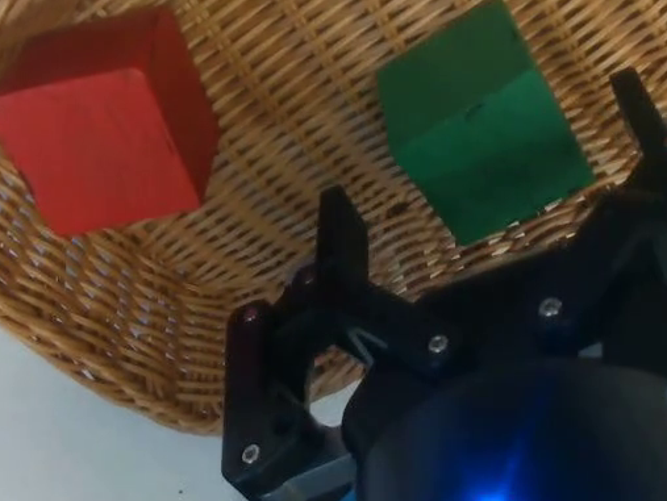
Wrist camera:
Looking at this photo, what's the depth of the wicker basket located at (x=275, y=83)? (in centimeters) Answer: 28.7
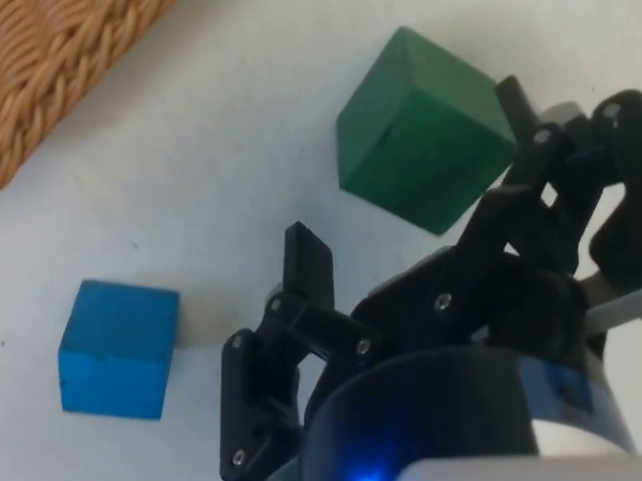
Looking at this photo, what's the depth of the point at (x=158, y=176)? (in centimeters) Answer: 30.7
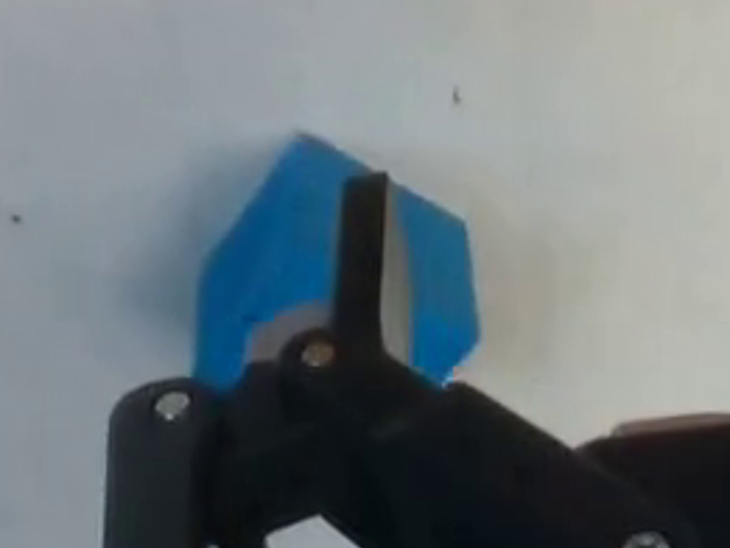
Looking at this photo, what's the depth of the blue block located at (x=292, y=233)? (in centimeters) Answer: 38.5
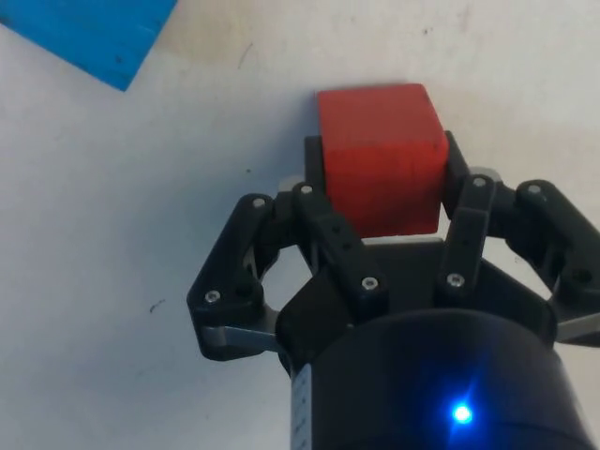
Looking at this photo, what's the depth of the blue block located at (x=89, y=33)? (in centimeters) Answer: 20.2
